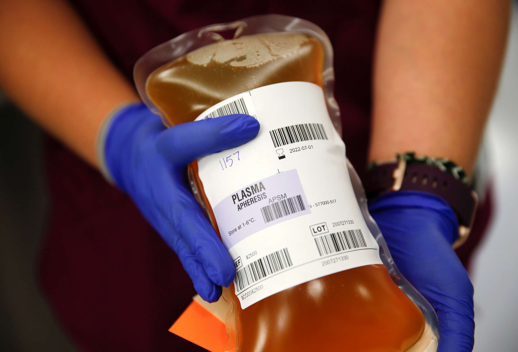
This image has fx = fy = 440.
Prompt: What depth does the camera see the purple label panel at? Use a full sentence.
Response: The z-distance from the camera to the purple label panel is 19.3cm.

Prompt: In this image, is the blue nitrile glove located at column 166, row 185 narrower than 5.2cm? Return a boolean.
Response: False

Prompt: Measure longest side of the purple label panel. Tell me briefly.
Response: At its longest, the purple label panel measures roughly 4.1cm.

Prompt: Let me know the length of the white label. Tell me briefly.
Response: Along its longest axis, the white label measures 9.0cm.

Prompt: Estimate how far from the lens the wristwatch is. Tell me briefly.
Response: The range from the camera to the wristwatch is 26.4cm.

